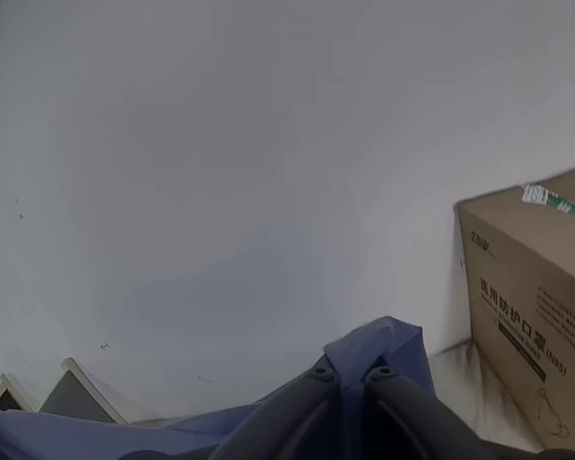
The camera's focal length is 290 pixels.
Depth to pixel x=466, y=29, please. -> 53.7 cm
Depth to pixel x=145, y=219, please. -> 75.8 cm
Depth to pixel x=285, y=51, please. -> 60.5 cm
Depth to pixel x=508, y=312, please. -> 53.2 cm
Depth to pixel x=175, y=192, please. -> 73.0 cm
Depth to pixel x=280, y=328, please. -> 84.2 cm
